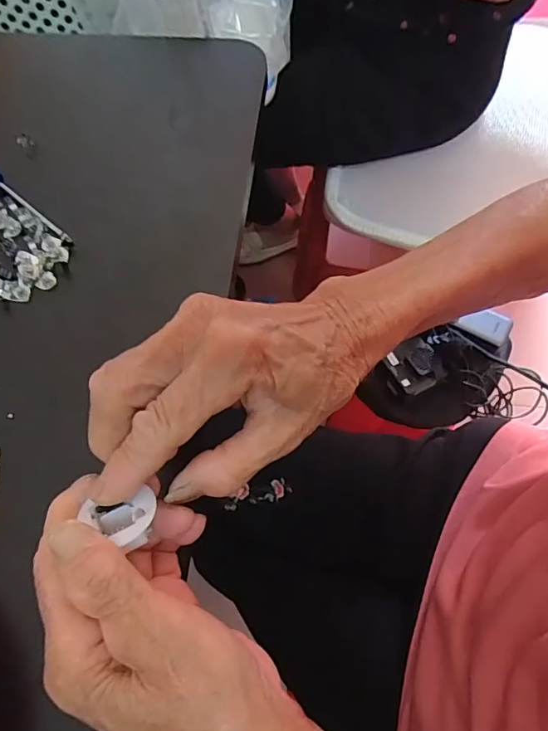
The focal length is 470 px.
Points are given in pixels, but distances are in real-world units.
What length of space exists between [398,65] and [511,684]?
0.775 metres

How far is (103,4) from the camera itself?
0.545 m

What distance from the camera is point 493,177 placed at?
799 millimetres

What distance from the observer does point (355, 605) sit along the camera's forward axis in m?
0.363

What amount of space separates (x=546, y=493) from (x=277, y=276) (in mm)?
1082

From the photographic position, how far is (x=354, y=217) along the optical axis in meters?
0.833

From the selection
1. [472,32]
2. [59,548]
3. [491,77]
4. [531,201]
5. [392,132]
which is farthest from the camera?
[392,132]

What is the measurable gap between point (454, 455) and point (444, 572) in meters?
0.118

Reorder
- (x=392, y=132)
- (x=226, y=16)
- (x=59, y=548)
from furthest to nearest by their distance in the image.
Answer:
(x=392, y=132), (x=226, y=16), (x=59, y=548)

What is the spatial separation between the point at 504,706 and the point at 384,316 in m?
0.225

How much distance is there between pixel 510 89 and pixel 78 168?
0.861 meters

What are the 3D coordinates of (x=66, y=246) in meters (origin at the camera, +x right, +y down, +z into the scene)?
(-0.136, -0.075, 0.319)

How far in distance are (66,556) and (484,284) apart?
0.239 metres

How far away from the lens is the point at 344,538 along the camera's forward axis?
1.290 ft

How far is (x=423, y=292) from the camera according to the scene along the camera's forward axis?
23.4 centimetres

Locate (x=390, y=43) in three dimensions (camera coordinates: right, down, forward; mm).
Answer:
(159, -431, 700)

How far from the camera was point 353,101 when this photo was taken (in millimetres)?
801

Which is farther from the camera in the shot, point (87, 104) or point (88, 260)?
point (88, 260)

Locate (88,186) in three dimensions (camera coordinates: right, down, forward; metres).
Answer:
(-0.253, -0.236, 0.674)

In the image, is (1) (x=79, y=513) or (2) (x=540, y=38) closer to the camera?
(1) (x=79, y=513)

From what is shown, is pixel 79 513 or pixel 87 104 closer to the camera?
pixel 79 513

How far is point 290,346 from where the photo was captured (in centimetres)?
19.2

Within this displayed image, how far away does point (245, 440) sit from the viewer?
19.7 cm
